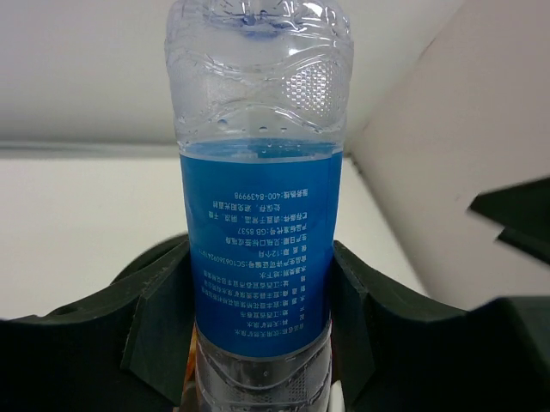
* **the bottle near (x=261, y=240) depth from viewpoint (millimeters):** 102
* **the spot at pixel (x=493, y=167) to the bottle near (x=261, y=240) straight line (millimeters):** 639
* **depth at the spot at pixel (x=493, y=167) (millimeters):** 600
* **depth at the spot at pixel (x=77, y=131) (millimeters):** 547
